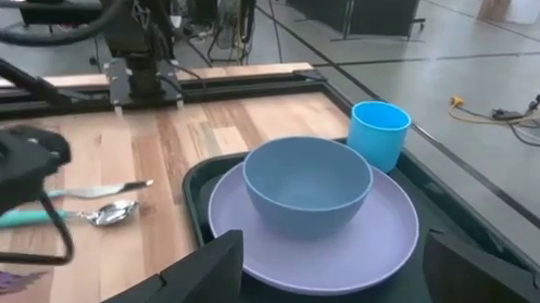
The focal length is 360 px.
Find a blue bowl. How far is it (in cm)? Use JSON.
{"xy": [306, 186], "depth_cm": 47.6}
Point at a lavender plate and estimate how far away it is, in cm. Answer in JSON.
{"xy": [374, 255], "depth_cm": 40.5}
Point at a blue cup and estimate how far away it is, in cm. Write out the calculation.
Pixel: (380, 131)
Opposite edges: (350, 124), (403, 143)
Size in pixels = √((403 − 350)² + (143 − 124)²) = 56 px
Real size ≈ 8.2 cm
Distance from the camera = focal length × real size / size in pixels = 360 × 8.2 / 56 = 52.7 cm
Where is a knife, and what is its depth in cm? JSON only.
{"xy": [102, 189], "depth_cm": 47.1}
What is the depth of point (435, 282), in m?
0.10
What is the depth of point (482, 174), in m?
2.15
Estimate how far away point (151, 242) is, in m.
0.41
